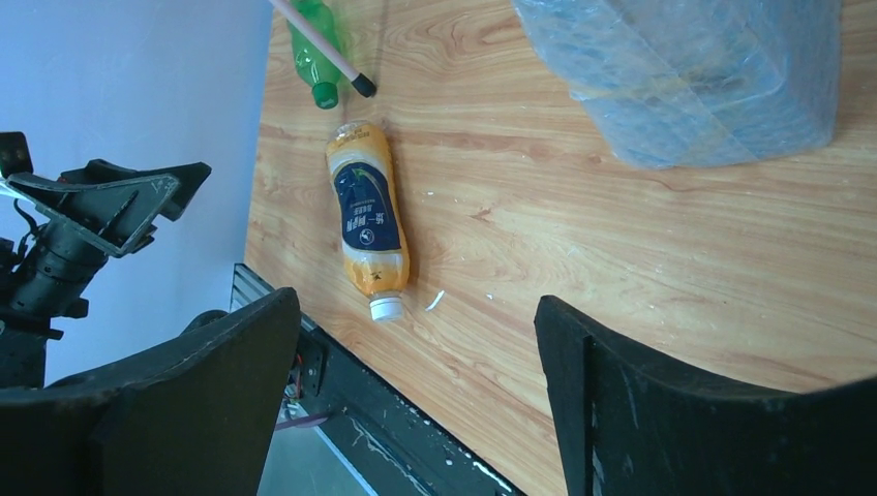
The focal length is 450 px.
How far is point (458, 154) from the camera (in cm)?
41.5
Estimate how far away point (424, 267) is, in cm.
44.6
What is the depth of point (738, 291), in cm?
24.3
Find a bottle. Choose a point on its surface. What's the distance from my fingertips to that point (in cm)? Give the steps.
Where the fingertips would meet: at (416, 299), depth ~ 14.9 cm
Bottle: at (357, 150), depth ~ 46.5 cm
Ahead = object depth - fingertip depth = 46.5 - 14.9 = 31.6 cm
Right of the fingertips ~ -7.4 cm
Down from the fingertips ~ -11.8 cm
Total distance = sqrt(ahead**2 + right**2 + down**2) = sqrt(31.6**2 + (-7.4)**2 + (-11.8)**2) = 34.5 cm
